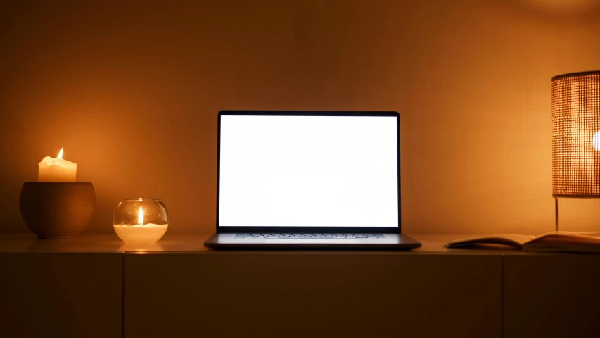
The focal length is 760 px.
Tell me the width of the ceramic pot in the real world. The width of the ceramic pot is 15 centimetres.
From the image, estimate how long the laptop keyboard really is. From one end to the other, the laptop keyboard is roughly 28 centimetres.
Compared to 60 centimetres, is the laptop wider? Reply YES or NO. NO
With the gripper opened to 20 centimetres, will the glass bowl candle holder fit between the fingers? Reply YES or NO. YES
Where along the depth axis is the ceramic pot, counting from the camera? The image puts the ceramic pot at a depth of 146 centimetres.
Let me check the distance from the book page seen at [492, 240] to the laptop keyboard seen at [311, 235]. Going straight from the book page seen at [492, 240] to the laptop keyboard seen at [311, 235] covers 33 centimetres.
